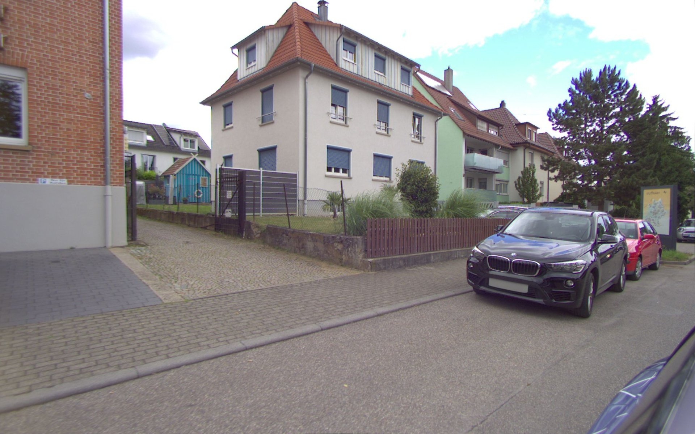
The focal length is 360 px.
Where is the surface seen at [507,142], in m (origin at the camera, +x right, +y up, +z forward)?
(15.95, 6.57, 34.78)

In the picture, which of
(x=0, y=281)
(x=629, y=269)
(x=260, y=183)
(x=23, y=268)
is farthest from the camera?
(x=260, y=183)

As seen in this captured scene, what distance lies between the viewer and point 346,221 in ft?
29.9

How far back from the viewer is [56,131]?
8.21m

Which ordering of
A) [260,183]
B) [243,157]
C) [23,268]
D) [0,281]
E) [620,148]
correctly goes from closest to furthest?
1. [0,281]
2. [23,268]
3. [260,183]
4. [243,157]
5. [620,148]

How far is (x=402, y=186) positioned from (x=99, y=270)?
26.5 feet

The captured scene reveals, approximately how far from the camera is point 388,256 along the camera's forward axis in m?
8.24

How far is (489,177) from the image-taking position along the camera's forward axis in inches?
1331

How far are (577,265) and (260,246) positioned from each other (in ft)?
24.9

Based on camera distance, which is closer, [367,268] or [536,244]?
[536,244]

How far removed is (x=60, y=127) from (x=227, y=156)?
12.5m

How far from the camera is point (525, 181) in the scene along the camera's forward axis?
34743 millimetres

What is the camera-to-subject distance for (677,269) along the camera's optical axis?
9830 millimetres

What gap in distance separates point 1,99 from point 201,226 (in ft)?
22.4

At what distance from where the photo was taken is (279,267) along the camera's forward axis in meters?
7.82

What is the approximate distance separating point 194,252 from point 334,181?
934 centimetres

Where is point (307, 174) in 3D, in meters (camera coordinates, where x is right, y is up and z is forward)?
(-1.59, 1.65, 16.17)

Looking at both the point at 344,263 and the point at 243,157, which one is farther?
the point at 243,157

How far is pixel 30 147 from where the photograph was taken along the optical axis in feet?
25.8

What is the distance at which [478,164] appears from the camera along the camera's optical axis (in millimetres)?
28983

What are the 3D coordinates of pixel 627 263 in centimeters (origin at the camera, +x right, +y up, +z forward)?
(570, -98, 720)

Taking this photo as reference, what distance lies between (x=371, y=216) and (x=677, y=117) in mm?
57227

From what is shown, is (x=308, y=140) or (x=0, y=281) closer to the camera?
(x=0, y=281)
